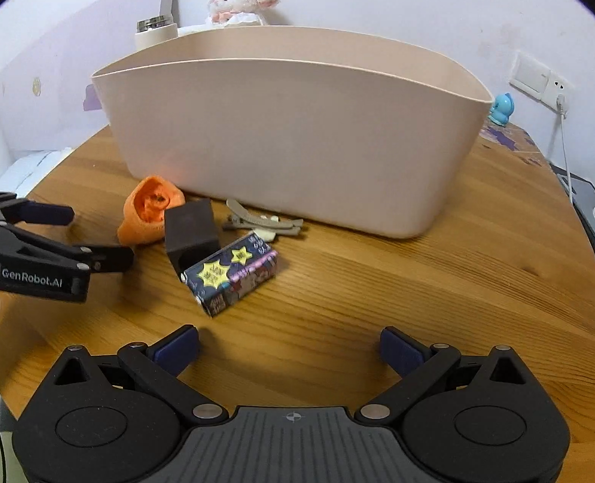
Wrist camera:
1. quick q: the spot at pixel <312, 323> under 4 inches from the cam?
no
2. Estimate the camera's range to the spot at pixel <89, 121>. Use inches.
roughly 27.6 inches
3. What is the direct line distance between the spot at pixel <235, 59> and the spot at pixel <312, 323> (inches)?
roughly 5.9 inches
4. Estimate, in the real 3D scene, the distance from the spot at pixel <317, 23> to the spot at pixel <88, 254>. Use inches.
roughly 24.3 inches
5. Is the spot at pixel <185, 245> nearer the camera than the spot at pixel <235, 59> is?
no
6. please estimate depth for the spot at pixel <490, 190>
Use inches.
roughly 10.5 inches
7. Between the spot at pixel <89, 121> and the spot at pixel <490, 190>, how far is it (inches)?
roughly 42.2 inches
